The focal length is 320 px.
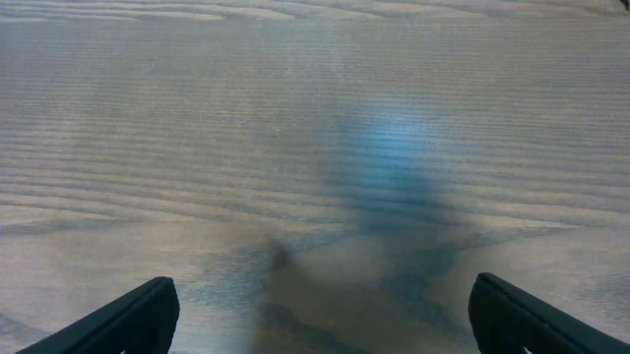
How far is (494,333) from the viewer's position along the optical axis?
84mm

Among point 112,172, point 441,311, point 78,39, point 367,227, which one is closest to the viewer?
point 441,311

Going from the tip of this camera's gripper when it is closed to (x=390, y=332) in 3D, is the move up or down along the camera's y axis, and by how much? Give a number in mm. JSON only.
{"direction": "down", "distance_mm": 45}

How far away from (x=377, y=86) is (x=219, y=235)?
15.0 centimetres

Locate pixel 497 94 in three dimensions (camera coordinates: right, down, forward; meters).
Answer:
(0.127, -0.058, 0.224)

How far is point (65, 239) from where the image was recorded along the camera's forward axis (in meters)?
0.190

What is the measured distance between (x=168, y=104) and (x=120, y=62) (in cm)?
6.7

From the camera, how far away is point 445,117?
21.7 centimetres

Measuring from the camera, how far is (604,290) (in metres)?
0.164

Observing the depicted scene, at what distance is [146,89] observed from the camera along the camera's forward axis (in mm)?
241

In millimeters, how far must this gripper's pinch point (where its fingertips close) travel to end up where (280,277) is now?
85

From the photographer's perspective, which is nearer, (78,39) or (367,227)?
(367,227)

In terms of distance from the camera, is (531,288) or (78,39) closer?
(531,288)

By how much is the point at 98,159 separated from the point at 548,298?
0.282 metres

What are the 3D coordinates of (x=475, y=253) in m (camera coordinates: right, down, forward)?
(0.088, 0.042, 0.176)

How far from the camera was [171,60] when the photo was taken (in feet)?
0.831

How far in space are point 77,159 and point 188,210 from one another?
9.3 cm

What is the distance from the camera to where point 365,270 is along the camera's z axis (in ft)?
0.574

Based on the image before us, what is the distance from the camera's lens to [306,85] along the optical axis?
23.6 centimetres

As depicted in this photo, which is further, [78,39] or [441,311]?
[78,39]

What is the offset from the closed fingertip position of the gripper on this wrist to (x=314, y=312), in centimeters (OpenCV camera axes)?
(-0.1, 3.7, 7.1)

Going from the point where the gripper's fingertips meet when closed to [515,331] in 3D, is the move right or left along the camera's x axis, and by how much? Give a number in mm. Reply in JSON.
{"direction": "right", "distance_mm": 48}

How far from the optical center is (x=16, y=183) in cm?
20.9

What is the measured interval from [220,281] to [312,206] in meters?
0.067

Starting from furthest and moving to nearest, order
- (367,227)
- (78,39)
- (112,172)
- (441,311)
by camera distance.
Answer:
(78,39), (112,172), (367,227), (441,311)

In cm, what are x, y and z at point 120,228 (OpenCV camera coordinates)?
(-11.9, 3.1, 19.2)

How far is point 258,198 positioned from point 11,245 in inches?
5.91
